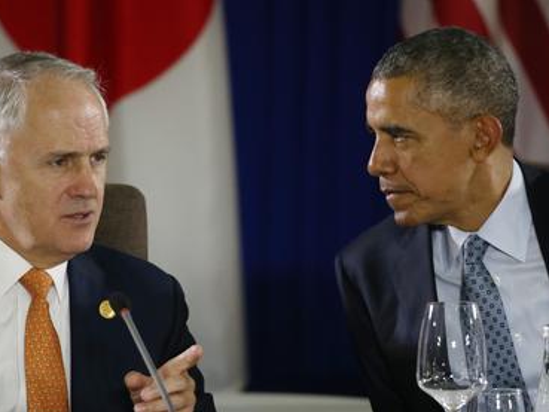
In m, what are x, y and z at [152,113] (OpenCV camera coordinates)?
(-0.40, -0.30, 9.79)

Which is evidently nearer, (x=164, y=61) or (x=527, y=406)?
(x=527, y=406)

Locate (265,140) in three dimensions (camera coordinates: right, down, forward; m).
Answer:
(-0.03, -0.22, 9.91)

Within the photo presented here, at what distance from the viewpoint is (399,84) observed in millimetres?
6740

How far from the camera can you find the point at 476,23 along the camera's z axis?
9.73 meters

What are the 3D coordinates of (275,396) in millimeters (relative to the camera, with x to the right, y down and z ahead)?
(5, 628, 9880)

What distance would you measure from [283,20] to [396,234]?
300cm

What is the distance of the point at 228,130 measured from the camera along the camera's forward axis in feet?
32.7

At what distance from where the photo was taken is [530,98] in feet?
32.4

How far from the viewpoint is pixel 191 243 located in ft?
32.5

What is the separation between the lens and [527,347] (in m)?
6.46

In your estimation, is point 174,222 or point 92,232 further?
point 174,222

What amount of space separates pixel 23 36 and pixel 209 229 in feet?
3.00

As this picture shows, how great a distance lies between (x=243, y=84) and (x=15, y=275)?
3.71 metres

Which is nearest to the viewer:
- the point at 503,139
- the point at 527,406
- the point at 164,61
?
the point at 527,406

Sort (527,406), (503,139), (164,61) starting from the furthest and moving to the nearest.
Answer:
(164,61)
(503,139)
(527,406)

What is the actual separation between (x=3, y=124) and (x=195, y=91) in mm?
3622

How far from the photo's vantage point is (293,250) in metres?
10.0

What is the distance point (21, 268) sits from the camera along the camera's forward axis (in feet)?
20.4

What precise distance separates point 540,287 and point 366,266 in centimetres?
43

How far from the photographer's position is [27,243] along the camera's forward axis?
615cm

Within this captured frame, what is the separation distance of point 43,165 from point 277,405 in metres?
3.70

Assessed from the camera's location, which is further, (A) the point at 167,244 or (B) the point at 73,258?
(A) the point at 167,244
